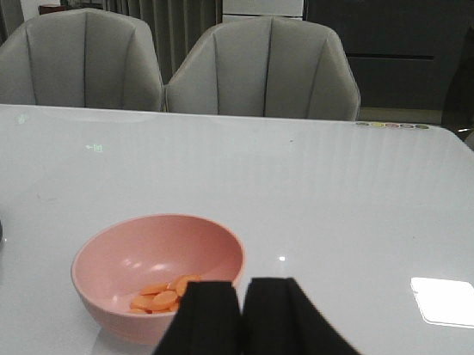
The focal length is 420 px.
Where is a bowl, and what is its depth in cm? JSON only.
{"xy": [143, 251], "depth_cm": 38.9}
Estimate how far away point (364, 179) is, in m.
0.590
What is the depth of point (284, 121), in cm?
81.5
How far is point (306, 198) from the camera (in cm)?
53.9
